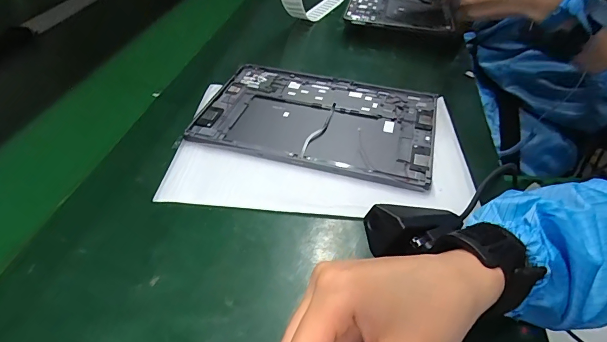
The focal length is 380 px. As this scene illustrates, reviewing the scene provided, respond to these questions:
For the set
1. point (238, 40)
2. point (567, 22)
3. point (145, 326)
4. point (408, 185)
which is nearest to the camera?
point (145, 326)

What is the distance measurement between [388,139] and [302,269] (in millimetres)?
182

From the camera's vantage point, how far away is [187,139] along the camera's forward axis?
0.394 metres

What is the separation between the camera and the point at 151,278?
0.935 ft

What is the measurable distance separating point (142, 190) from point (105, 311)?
0.369 feet

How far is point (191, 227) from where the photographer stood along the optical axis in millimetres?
320

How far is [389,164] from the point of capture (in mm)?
373

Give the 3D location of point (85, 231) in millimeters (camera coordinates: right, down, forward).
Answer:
(-177, 49, 310)

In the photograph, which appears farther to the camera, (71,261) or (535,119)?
(535,119)

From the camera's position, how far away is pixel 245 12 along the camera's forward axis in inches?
24.04

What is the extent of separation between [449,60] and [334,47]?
0.174 metres

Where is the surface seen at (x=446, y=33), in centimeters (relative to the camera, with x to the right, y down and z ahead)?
(21.4, -20.6, 57.2)

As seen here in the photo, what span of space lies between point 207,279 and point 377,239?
13.0cm

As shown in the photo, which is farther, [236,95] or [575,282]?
[236,95]

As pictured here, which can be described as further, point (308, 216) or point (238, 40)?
point (238, 40)

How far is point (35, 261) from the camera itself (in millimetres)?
292

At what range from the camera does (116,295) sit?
0.277 metres

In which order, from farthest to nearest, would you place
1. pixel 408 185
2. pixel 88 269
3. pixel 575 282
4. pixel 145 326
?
pixel 408 185
pixel 88 269
pixel 145 326
pixel 575 282

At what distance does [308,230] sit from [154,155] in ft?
0.577

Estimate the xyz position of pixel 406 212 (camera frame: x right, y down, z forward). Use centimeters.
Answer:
(7.1, 2.9, 26.4)

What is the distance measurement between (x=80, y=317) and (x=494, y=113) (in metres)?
0.644

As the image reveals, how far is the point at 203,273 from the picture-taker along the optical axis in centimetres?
29.0

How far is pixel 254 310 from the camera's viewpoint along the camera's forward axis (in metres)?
0.271
